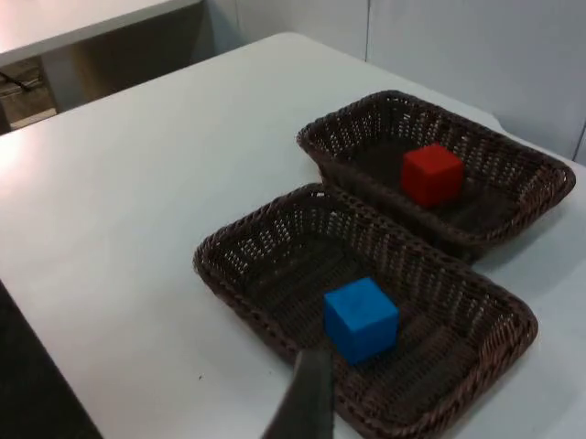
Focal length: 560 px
If this image were a map with north pointing down, which of the red cube seen at (432, 176) or the blue cube seen at (361, 315) would lie further north? The blue cube.
After mirroring the image top-to-bottom, is the red cube seen at (432, 176) on the right or left side? Right.
